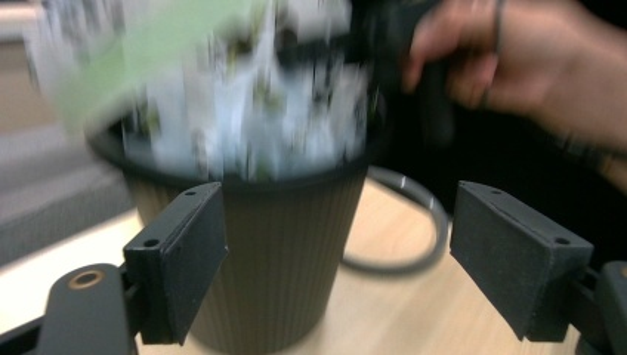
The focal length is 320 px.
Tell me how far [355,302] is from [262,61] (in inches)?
13.10

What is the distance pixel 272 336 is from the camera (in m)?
0.333

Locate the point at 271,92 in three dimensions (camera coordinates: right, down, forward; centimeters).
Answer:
(-3.3, -6.6, 24.7)

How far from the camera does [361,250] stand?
51.0 cm

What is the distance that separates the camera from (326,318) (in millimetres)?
408

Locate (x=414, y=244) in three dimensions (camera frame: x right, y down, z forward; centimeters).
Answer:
(16.8, 11.1, 53.2)

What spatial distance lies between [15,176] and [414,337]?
1.959 m

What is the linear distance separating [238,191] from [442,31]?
17.4cm

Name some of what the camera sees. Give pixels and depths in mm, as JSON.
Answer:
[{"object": "bin", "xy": [274, 250], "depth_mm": 255}]

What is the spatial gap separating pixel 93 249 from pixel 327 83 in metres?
0.428

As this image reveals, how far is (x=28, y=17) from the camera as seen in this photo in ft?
3.784

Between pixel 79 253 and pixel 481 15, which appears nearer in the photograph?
pixel 481 15

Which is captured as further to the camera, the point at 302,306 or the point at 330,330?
the point at 330,330

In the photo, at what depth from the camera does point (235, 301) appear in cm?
28.5

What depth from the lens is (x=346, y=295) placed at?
440 millimetres

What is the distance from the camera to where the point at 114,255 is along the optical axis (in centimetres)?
45.6

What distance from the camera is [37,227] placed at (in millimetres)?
1298

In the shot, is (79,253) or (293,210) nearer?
(293,210)
